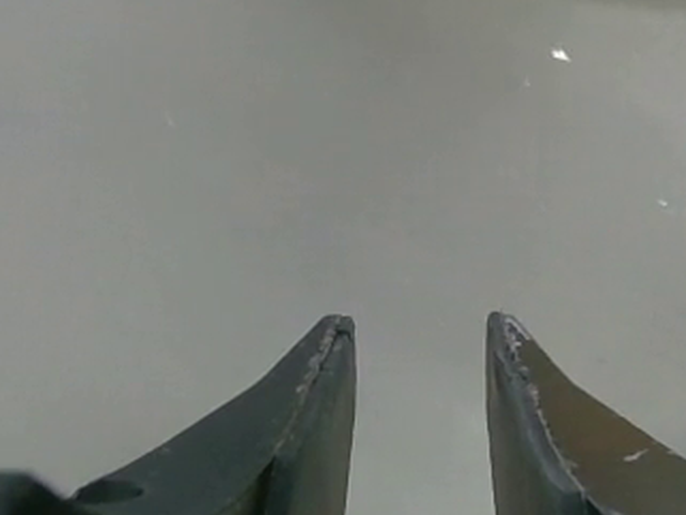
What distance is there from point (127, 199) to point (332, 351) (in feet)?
0.771

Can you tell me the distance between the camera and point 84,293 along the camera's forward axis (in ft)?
1.116

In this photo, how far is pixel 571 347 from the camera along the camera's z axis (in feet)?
1.010

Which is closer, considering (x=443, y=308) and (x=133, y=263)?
(x=443, y=308)

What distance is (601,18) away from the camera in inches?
12.56

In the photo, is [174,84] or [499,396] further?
[174,84]

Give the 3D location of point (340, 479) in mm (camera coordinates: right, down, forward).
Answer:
(0, 33, 127)

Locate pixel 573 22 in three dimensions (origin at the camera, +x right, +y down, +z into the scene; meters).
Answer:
(0.091, -0.093, 0.321)

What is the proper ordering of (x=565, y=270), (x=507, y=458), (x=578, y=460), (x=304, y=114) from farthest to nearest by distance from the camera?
(x=304, y=114)
(x=565, y=270)
(x=507, y=458)
(x=578, y=460)

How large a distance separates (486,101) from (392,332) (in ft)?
0.318

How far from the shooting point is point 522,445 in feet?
0.298

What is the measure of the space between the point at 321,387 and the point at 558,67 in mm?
245

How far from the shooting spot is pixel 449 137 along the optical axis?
1.062 ft

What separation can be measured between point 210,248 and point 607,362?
6.25 inches

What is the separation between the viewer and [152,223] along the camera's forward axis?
0.339 meters

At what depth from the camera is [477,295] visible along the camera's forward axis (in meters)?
0.316

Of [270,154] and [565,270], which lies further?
[270,154]

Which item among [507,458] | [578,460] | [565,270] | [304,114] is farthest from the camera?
[304,114]

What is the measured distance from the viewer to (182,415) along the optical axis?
12.93 inches

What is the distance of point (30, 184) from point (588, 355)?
0.232 m

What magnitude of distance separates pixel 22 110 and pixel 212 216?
9.4 centimetres

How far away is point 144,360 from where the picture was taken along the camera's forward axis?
0.333 metres

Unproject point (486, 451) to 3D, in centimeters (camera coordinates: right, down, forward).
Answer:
(5.3, 7.2, 30.9)
